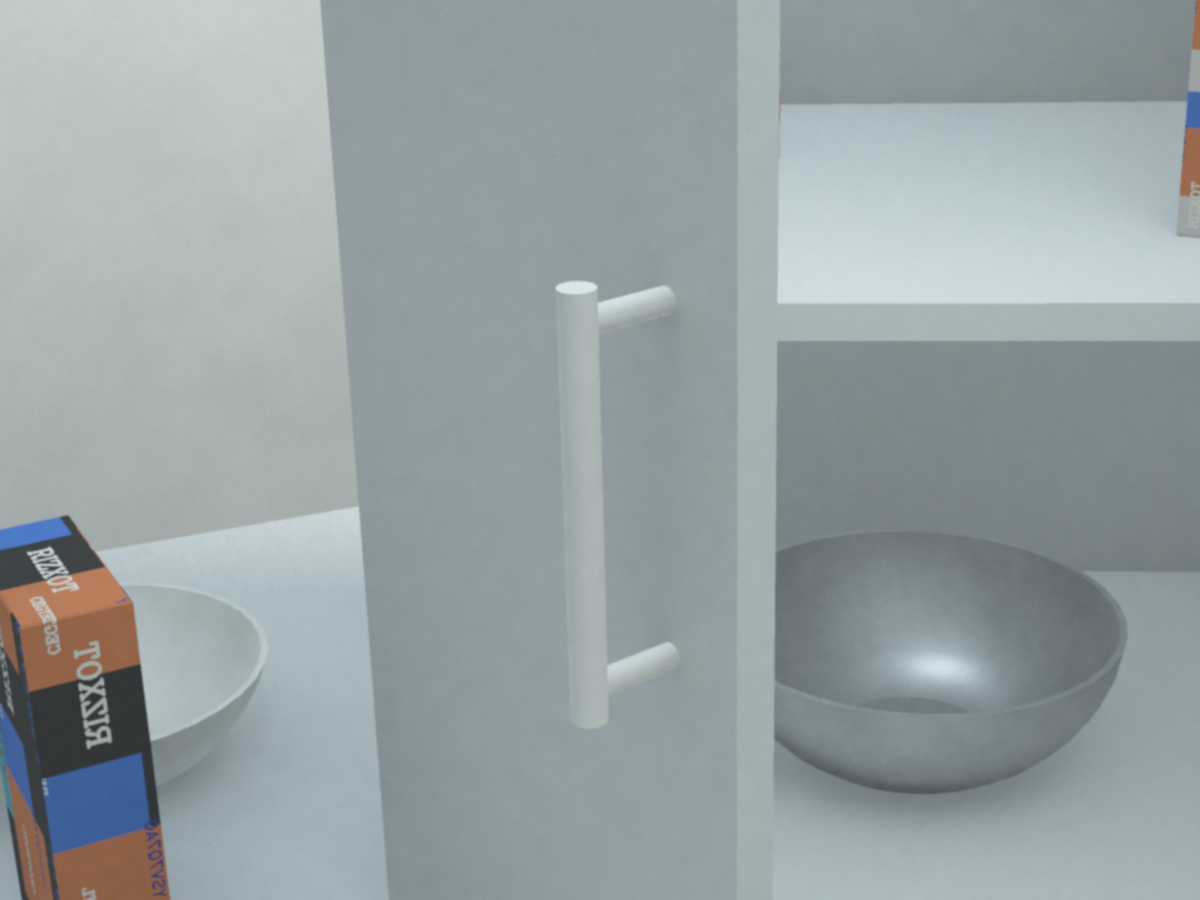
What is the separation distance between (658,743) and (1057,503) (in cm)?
49.0

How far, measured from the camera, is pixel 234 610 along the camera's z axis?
3.141 ft

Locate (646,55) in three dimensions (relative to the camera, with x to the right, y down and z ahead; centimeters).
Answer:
(1.2, -10.3, 52.8)

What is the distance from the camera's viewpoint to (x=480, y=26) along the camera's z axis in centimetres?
58.5

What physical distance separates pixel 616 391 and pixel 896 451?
0.483 meters

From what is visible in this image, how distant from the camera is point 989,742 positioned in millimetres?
801

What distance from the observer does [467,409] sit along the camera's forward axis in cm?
64.5

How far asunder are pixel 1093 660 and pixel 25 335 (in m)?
0.756

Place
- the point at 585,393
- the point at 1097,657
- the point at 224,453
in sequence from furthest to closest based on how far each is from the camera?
the point at 224,453
the point at 1097,657
the point at 585,393

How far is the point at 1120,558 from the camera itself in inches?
41.34

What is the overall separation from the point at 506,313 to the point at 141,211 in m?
0.771

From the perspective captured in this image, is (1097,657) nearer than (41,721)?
No

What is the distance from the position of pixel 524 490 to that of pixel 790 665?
329mm

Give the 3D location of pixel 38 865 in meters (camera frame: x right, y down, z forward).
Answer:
(-0.212, 0.157, 0.767)

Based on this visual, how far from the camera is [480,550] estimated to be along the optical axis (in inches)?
26.03

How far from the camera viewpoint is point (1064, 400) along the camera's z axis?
3.346 ft

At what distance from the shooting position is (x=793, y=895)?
0.794 metres

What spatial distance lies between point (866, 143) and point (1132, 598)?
288mm

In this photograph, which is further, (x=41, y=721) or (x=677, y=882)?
(x=41, y=721)

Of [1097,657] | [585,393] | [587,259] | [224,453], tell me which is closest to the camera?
[585,393]

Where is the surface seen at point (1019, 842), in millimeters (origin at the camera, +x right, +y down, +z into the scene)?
(170, 159, 824)

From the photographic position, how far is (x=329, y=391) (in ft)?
4.649

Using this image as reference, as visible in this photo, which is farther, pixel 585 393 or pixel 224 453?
pixel 224 453
